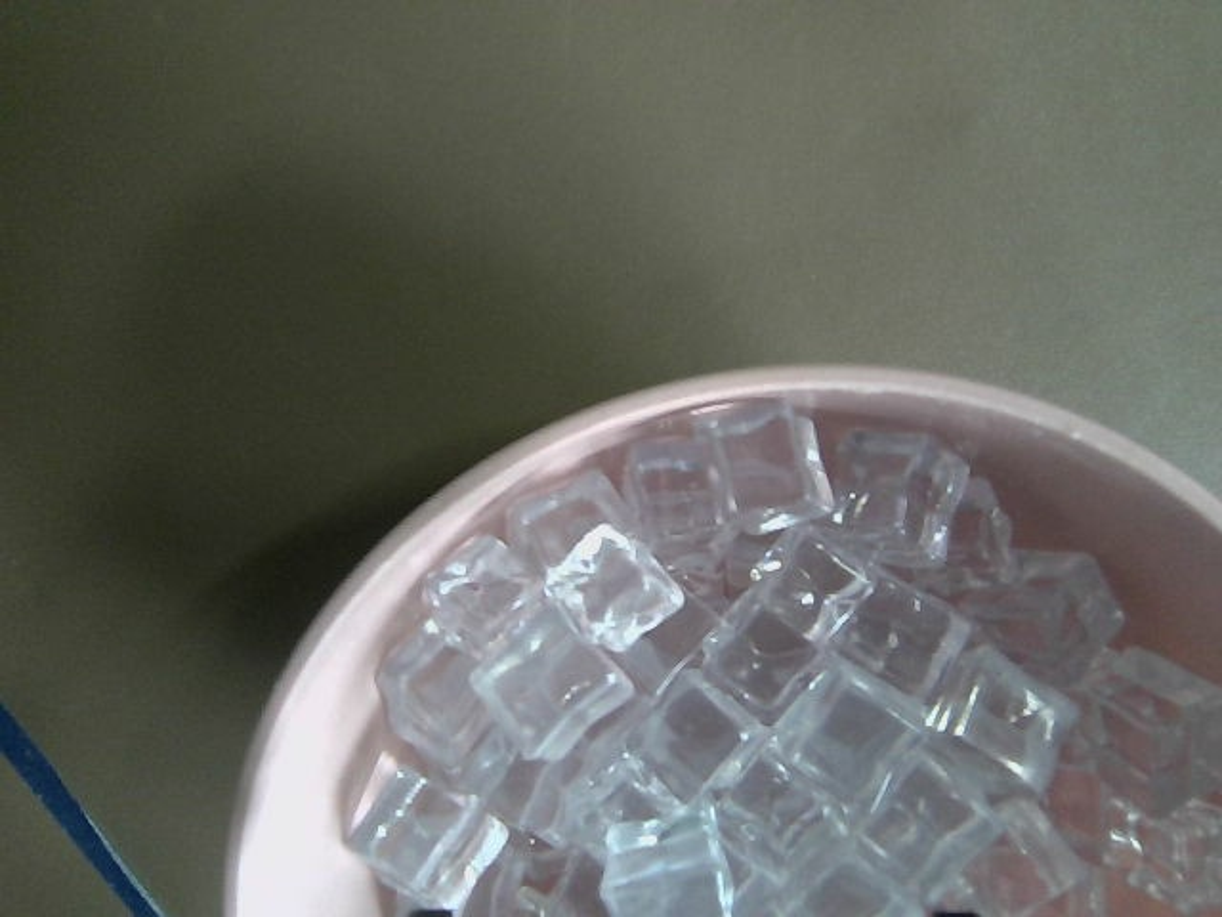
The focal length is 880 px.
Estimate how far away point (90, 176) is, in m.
0.227
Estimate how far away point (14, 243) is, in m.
0.230
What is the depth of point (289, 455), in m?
0.239
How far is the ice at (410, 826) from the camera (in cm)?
20.3
